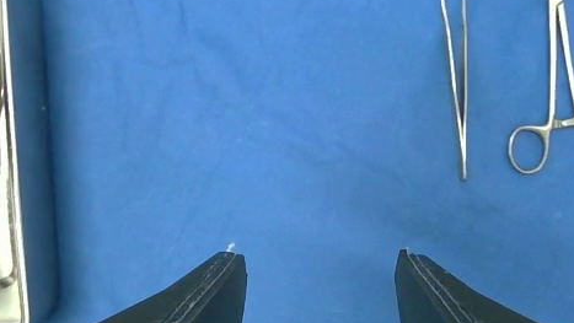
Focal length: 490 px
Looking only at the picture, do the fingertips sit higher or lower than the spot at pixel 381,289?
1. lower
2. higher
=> 2
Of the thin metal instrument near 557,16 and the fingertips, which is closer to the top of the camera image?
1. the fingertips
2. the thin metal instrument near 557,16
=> 2
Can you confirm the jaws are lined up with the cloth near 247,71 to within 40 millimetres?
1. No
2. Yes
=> 1
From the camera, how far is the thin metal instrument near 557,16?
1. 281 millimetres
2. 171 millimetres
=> 1
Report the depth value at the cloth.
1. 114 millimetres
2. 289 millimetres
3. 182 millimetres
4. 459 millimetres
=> 2
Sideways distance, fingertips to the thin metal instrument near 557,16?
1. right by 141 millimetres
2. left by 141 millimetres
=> 1
